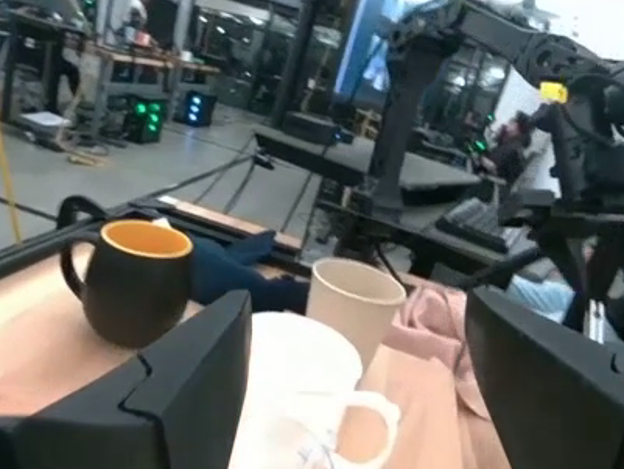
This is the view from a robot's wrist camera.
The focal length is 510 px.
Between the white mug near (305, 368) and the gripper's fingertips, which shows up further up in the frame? In the frame, the gripper's fingertips appear further up.
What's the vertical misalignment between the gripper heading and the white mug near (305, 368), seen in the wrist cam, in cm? Move 14.0 cm down.
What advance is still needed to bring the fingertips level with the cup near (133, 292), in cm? About 32.6 cm, forward only.
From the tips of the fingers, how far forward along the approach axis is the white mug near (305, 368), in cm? The white mug near (305, 368) is 17.7 cm ahead.
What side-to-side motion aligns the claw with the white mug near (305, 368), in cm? About 1.7 cm to the left, I think.
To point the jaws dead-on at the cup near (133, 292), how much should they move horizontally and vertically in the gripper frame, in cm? You'd move 18.2 cm to the left and 16.3 cm down.
